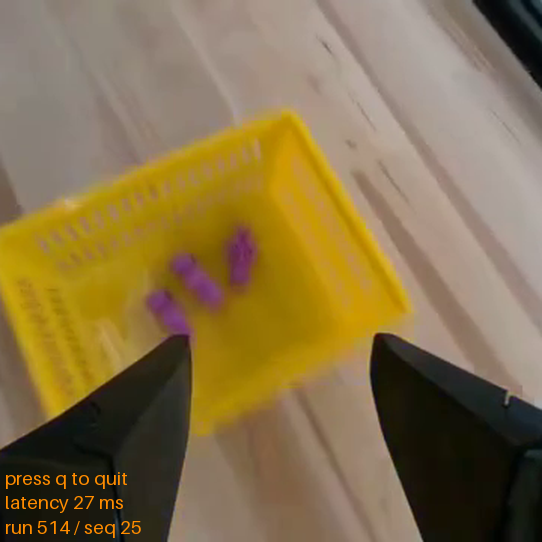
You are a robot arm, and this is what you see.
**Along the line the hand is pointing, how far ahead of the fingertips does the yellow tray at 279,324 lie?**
Something like 0.136m.

